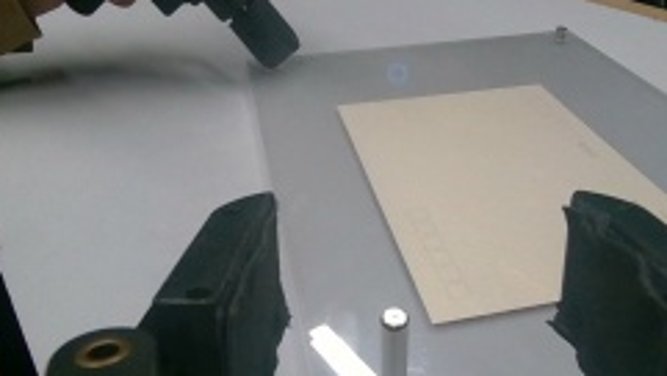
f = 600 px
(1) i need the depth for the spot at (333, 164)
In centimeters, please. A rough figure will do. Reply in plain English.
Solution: In camera coordinates, the spot at (333, 164) has a depth of 31 cm.
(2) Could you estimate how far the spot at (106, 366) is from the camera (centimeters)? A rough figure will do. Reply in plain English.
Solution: Along the camera's viewing axis, the spot at (106, 366) is 6 cm out.
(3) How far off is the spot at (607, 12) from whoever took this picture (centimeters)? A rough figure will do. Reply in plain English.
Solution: The depth of the spot at (607, 12) is 51 cm.
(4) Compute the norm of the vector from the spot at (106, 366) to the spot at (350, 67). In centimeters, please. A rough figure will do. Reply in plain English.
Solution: The real-world distance between the spot at (106, 366) and the spot at (350, 67) is approximately 37 cm.
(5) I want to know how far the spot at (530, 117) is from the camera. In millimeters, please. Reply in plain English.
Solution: The range from the camera to the spot at (530, 117) is 348 mm.
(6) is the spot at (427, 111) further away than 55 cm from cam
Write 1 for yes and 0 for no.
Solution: 0
